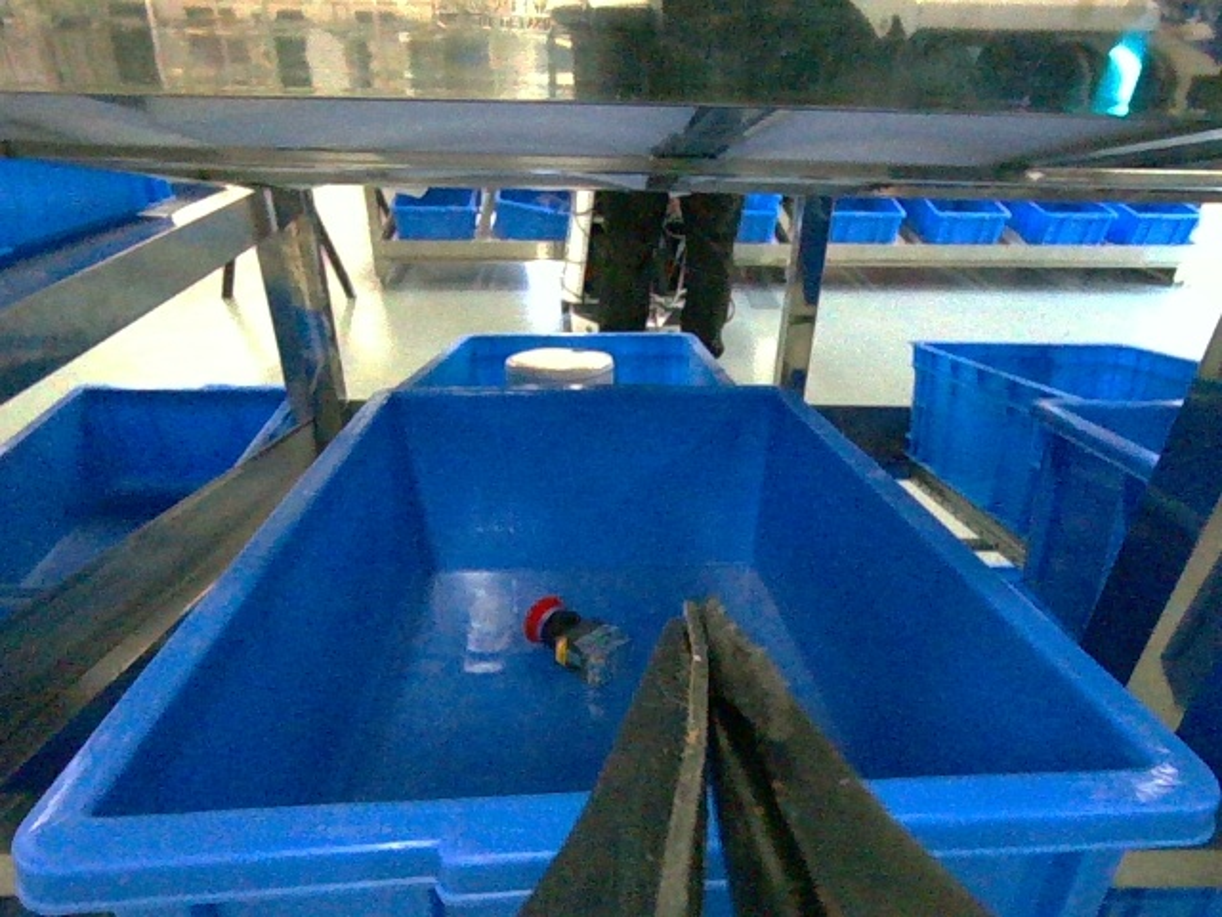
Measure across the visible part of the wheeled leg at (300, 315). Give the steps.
Physical size ≈ 7.4 cm
Opposite edges: (274, 320), (330, 310)
Size in the image = √((330 - 274)² + (320 - 310)²) = 57 px
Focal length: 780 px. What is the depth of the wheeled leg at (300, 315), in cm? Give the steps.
Distance = focal length × physical size / size in the image = 780 × 7.4 / 57 = 101.3 cm
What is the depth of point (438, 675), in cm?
55.8
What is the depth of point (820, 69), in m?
0.22
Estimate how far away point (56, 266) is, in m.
0.62
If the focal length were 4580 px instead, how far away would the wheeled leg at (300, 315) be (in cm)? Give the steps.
Distance = focal length × physical size / size in the image = 4580 × 7.4 / 57 = 594.6 cm
